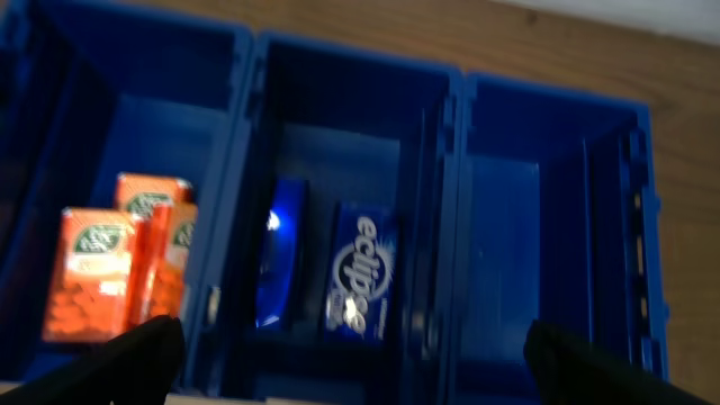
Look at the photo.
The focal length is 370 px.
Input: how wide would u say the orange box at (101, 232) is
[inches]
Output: 1.4 in
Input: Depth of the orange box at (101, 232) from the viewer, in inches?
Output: 7.3 in
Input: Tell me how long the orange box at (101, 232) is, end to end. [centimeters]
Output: 6.4 cm
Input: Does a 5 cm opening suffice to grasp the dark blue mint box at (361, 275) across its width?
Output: Yes
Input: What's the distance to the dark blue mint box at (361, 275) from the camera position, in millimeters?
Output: 204 mm
